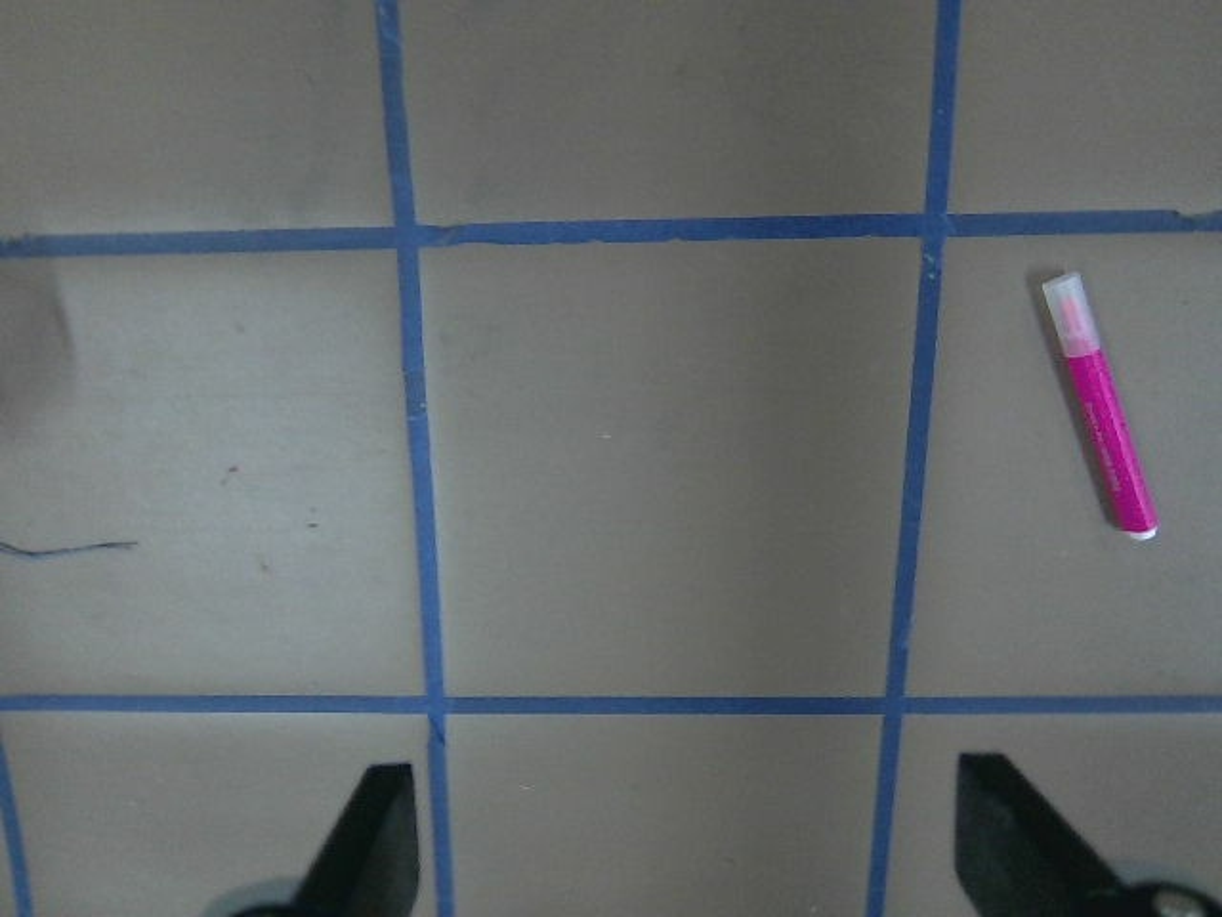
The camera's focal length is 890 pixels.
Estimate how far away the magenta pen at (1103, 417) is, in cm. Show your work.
Actual size ≈ 13.3 cm
Edges: (1058, 277), (1143, 538)
Size in pixels = √((1143 - 1058)² + (538 - 277)²) = 274 px
Depth = focal length · actual size / size in pixels = 890 · 13.3 / 274 = 43.2 cm
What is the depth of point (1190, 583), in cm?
43.7
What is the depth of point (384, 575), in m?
0.45
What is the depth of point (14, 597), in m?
0.46
